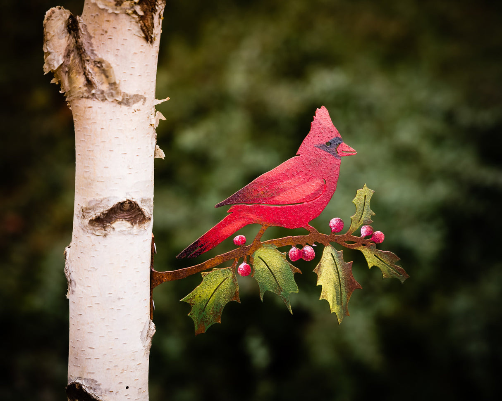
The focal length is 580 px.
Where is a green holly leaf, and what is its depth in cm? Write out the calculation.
Position in the image: (335, 281)
Endpoints: (328, 245), (340, 322)
Size in the image = √((340 - 328)² + (322 - 245)²) = 78 px
Actual size ≈ 9.2 cm
Depth = focal length × actual size / size in the image = 580 × 9.2 / 78 = 68.4 cm
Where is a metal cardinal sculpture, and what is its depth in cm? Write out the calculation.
Position in the image: (286, 210)
Endpoints: (152, 312), (365, 184)
Size in the image = √((365 - 152)² + (312 - 184)²) = 249 px
Actual size ≈ 29.0 cm
Depth = focal length × actual size / size in the image = 580 × 29.0 / 249 = 67.6 cm
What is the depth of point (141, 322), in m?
0.638
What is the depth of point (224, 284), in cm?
66.4
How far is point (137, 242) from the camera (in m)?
0.626
